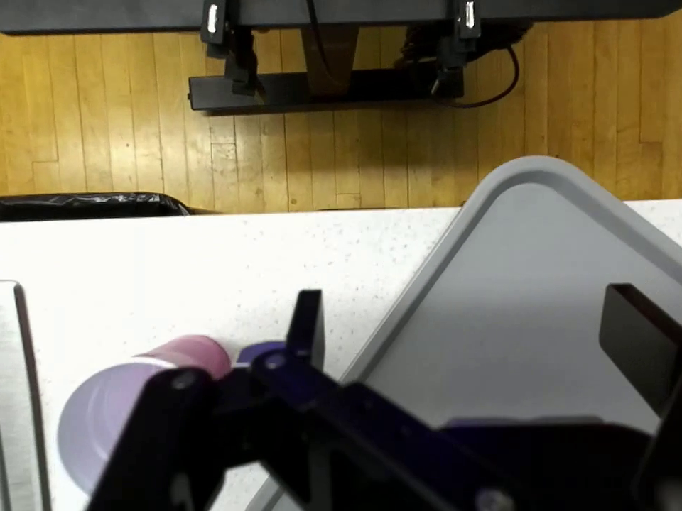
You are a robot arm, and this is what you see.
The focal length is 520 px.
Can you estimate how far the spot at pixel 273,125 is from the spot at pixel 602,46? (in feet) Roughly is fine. Around 3 feet.
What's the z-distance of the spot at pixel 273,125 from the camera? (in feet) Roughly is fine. Depth: 4 feet.
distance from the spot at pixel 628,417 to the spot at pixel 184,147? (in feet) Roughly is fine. Around 4 feet.
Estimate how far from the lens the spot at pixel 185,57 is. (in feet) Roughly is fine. Looks like 4 feet.
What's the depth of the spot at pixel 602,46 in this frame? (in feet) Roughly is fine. The spot at pixel 602,46 sits about 4 feet away.
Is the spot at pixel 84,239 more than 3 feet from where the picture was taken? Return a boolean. False
